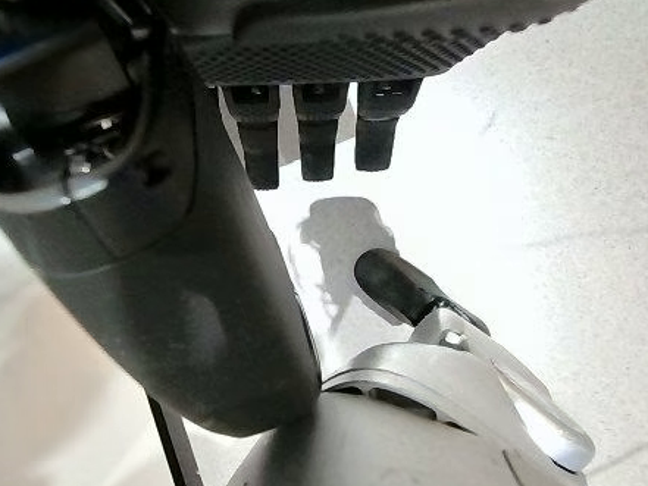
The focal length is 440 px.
the spot at (410, 207) camera depth: 24.7 inches
est. distance the spot at (351, 66) to the spot at (410, 207): 21.9 inches
the spot at (138, 307) z-depth: 2.3 inches
the spot at (570, 334) distance to camera: 23.9 inches
distance between the spot at (138, 307) and the spot at (494, 291): 24.3 inches
camera proximity the spot at (115, 71) vs the spot at (494, 291): the spot at (115, 71)
d(the spot at (409, 243), the spot at (115, 71)): 23.6 inches
the spot at (351, 66) vs the spot at (409, 243) farther: the spot at (409, 243)
